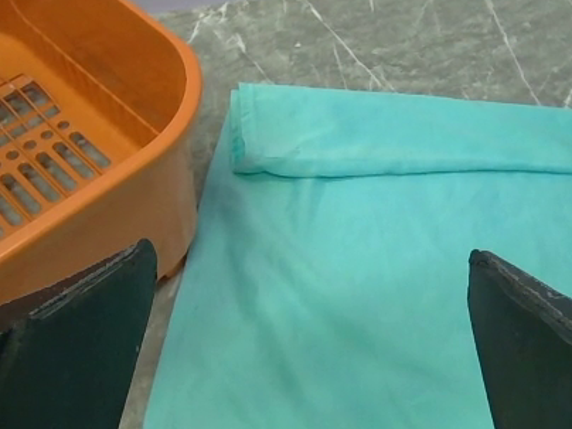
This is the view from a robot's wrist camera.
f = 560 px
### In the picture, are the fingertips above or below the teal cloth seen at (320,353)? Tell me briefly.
In the picture, the fingertips are above the teal cloth seen at (320,353).

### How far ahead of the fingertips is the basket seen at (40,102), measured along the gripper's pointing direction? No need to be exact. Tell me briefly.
29 centimetres in the pointing direction.

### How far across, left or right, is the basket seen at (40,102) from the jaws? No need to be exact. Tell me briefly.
Probably 26 centimetres to the left.

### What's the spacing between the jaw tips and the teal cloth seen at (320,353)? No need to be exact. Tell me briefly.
It measures 27 centimetres.

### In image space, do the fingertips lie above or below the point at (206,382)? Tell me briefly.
The fingertips appear above the point at (206,382) in the picture.

